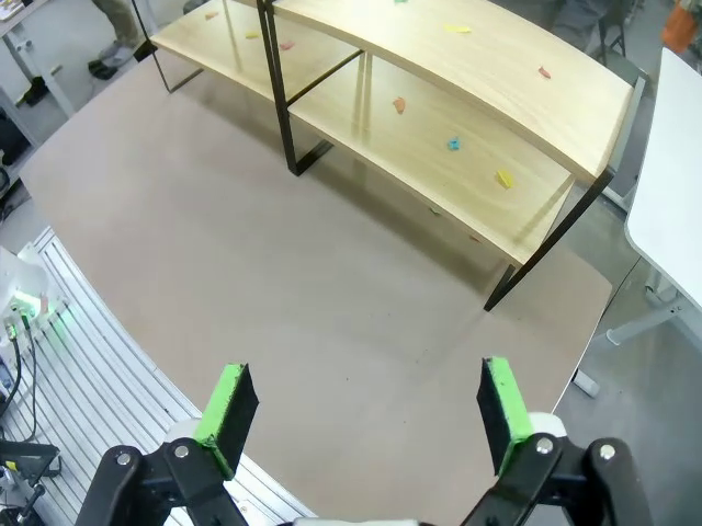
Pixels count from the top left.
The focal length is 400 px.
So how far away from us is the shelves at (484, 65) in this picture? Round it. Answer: 13 inches
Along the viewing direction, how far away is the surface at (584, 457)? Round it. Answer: 3 inches
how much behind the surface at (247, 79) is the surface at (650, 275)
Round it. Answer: 34 inches
